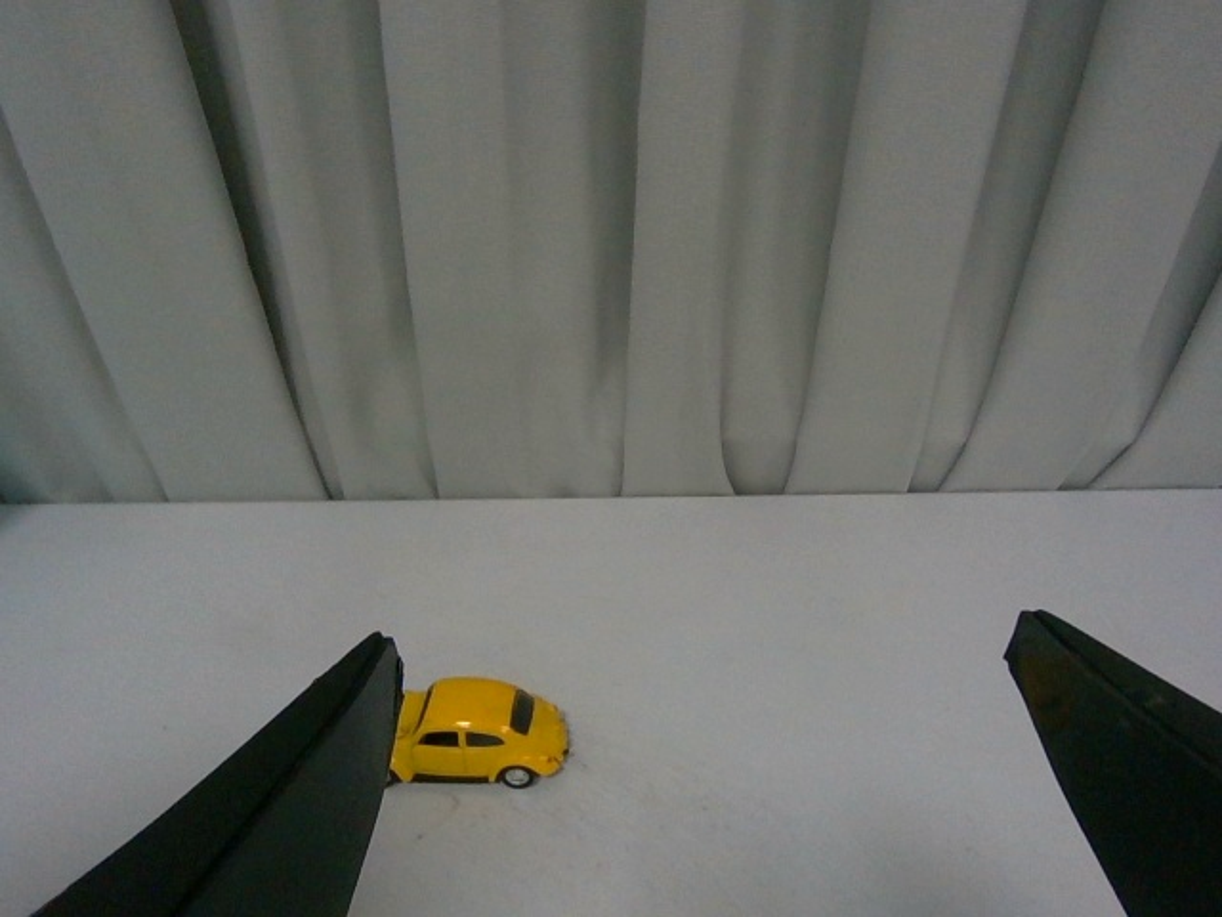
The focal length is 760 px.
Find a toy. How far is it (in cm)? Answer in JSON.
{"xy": [468, 730], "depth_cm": 36.0}
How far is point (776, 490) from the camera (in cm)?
59.6
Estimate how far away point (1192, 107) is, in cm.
41.1
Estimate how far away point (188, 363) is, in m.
0.519
